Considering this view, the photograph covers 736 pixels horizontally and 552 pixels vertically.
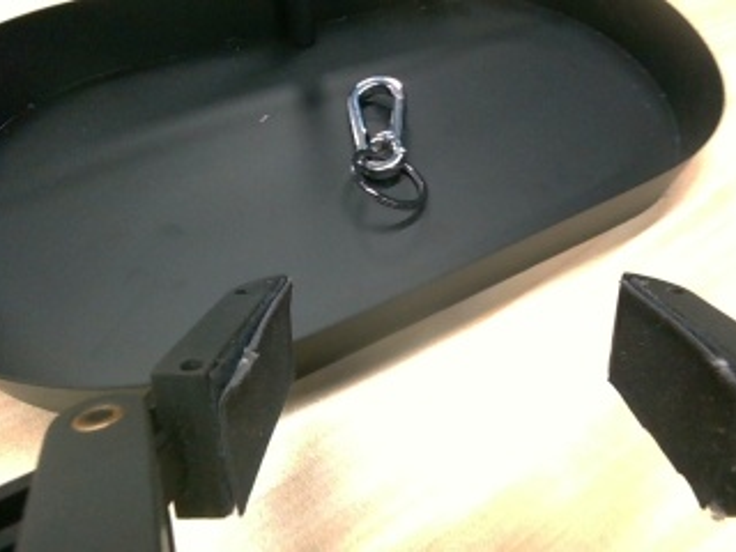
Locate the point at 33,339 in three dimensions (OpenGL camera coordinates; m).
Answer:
(-0.096, -0.018, -0.151)

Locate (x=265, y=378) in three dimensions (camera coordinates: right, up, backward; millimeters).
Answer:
(-17, -17, -86)

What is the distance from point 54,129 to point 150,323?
0.09 meters

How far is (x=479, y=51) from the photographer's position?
231 millimetres

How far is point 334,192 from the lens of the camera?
0.18m

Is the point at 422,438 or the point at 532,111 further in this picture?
the point at 532,111

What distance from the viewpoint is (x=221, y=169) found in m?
0.19

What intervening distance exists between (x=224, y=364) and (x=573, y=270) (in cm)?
14.0

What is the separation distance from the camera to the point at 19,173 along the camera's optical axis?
18.0 cm

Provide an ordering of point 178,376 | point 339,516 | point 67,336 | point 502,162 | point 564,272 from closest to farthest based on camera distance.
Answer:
point 178,376 < point 339,516 < point 67,336 < point 564,272 < point 502,162

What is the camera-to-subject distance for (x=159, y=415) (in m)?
0.07

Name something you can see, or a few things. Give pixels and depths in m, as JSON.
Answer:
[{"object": "clip", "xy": [373, 118], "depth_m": 0.205}, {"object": "tray", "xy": [150, 231], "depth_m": 0.171}]

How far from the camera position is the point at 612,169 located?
0.20m

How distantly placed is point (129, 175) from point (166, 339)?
0.218 feet

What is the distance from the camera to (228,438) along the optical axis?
0.07m

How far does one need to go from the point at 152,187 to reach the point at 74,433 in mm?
133

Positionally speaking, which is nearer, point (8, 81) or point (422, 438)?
point (422, 438)

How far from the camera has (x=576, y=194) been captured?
7.53 inches
